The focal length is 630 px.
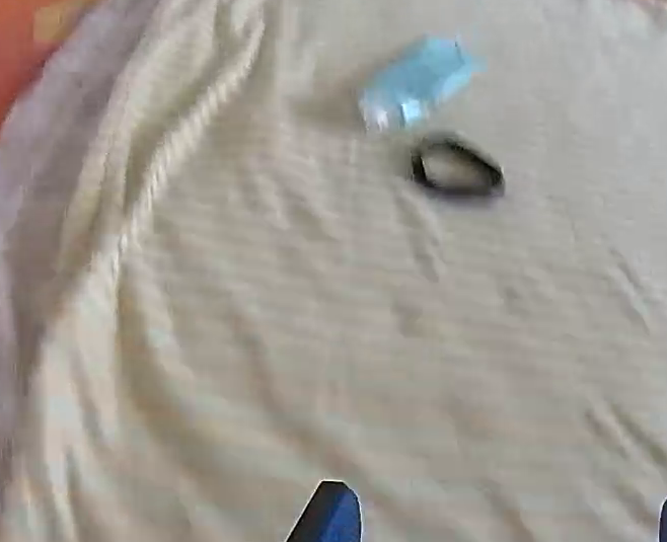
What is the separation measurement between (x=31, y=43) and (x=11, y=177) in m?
0.137

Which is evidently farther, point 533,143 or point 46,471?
point 533,143

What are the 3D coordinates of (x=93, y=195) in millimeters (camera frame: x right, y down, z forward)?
(-98, -32, 240)

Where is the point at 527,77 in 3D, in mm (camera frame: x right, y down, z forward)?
(109, -117, 346)

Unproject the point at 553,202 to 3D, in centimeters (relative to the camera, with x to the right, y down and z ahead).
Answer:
(10.2, -3.4, 28.0)

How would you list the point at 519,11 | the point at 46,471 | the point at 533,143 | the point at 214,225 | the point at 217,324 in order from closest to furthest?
the point at 46,471, the point at 217,324, the point at 214,225, the point at 533,143, the point at 519,11

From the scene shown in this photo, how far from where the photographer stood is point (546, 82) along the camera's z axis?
34.7 centimetres

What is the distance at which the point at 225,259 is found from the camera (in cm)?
23.5

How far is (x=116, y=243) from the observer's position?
0.735 feet

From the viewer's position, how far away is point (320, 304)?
229mm

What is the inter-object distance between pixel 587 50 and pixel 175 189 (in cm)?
29.1

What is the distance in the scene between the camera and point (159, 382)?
202mm

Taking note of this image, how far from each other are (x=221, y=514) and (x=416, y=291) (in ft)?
0.363

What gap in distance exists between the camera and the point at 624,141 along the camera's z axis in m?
0.323

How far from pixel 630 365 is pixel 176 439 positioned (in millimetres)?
173

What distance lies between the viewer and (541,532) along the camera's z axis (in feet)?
0.605

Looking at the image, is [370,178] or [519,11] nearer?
[370,178]

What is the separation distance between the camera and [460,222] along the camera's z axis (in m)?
0.264

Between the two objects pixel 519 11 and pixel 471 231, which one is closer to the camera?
pixel 471 231

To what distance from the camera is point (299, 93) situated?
0.998 ft

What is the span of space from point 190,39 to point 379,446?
24.1 centimetres

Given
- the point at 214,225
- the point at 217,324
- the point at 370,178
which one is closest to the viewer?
the point at 217,324

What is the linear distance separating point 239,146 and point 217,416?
12.7cm
